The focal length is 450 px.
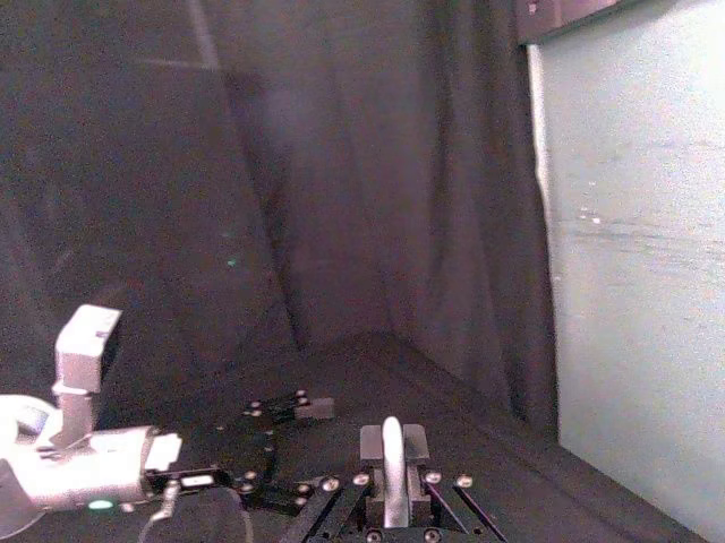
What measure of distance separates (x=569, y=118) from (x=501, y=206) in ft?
0.58

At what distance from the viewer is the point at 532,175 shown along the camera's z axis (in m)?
0.77

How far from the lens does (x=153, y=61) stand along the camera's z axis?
662 mm

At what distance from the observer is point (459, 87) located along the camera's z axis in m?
0.76

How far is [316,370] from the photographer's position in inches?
29.87

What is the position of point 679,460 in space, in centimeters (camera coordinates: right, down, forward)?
(49.0, 29.3, 68.3)

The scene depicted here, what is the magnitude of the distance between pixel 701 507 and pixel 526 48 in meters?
0.77

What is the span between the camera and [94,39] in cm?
63.6

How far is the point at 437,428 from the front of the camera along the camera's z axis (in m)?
0.55

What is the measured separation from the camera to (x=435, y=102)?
765 millimetres

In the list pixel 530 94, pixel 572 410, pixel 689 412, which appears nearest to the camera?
pixel 689 412

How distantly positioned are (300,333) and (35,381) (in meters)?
0.44

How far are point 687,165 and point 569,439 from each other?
570mm

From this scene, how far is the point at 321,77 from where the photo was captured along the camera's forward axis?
731mm

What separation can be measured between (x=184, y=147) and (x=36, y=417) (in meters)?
0.46

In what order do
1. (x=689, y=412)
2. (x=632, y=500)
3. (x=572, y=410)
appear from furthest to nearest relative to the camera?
(x=572, y=410), (x=689, y=412), (x=632, y=500)

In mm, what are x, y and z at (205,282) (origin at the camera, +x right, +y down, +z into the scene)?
(-266, 17, 758)

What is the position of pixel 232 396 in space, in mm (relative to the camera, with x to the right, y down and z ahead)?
(-208, 200, 715)

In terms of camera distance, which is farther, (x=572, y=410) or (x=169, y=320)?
(x=572, y=410)

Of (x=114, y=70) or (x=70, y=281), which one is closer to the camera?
(x=114, y=70)

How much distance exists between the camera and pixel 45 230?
2.197 feet

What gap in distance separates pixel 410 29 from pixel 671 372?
674 millimetres

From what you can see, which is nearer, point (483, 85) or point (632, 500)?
point (632, 500)
